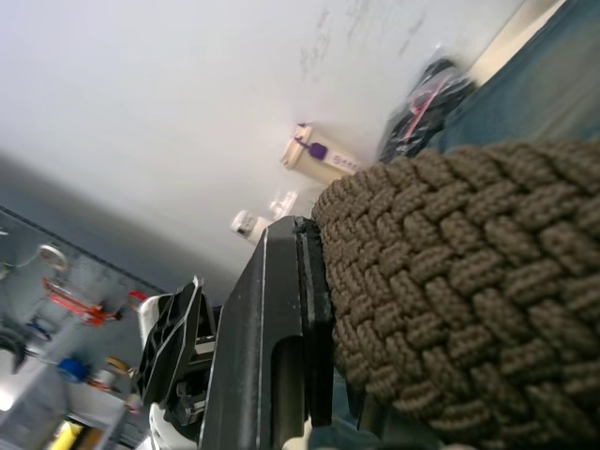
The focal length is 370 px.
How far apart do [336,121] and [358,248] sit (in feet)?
2.215

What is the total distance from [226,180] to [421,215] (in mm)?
801

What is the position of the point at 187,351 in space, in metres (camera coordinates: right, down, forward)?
(-0.054, 0.062, 0.175)

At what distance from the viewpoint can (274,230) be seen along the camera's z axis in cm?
7.8

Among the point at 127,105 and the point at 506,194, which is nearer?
the point at 506,194

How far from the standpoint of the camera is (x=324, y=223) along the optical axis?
0.074 metres

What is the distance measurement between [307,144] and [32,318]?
0.922m

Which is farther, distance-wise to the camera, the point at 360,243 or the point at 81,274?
the point at 81,274

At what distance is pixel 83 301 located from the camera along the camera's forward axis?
0.967m

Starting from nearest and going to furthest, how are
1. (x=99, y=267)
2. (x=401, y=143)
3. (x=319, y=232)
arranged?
(x=319, y=232)
(x=401, y=143)
(x=99, y=267)

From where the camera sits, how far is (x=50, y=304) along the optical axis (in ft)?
3.169

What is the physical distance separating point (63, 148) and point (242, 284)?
96.6 centimetres

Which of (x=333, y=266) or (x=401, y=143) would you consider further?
(x=401, y=143)

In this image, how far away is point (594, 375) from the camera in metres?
0.047

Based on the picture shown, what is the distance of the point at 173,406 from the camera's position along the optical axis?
185mm

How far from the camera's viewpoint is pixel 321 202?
0.079 meters

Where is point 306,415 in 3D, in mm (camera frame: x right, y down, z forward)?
(1, 34, 63)

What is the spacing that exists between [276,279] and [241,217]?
819mm

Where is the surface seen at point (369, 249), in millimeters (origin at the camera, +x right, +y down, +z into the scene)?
(12, 5, 61)

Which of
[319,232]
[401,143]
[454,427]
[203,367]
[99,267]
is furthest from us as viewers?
[99,267]

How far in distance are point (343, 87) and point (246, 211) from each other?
36.7 cm

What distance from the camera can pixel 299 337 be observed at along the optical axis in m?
0.059

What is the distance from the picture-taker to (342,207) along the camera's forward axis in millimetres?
70
